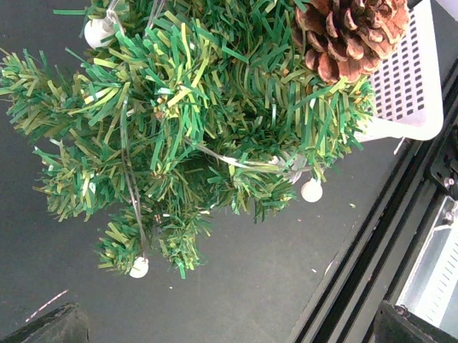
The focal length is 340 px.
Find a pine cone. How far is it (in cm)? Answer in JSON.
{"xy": [351, 34], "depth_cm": 11.8}
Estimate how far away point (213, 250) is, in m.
0.37
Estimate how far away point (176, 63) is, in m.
0.12
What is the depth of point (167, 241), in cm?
18.4
